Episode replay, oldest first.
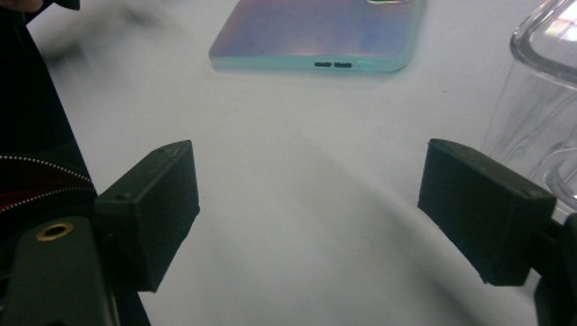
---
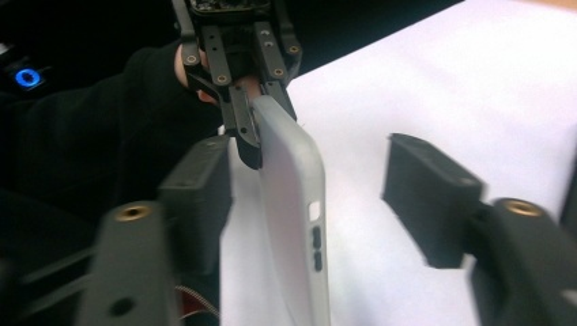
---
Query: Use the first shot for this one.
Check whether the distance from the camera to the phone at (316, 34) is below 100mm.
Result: No
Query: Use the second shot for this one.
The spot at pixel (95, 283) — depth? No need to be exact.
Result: 53mm
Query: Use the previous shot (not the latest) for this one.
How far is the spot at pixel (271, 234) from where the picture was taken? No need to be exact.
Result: 147mm
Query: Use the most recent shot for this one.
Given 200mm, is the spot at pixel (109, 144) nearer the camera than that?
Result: No
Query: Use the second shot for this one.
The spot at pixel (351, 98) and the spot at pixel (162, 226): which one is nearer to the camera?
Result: The spot at pixel (162, 226)
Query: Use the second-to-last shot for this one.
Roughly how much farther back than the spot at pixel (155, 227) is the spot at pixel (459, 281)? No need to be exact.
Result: 37mm
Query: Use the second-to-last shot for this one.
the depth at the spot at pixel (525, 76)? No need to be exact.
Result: 138mm
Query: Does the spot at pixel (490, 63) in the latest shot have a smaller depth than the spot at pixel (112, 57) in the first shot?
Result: No
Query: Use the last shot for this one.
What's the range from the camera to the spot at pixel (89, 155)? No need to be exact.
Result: 329mm
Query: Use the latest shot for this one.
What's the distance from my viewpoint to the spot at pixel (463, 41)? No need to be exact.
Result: 422mm
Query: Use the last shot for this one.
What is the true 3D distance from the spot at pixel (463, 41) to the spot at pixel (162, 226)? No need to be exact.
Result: 492mm
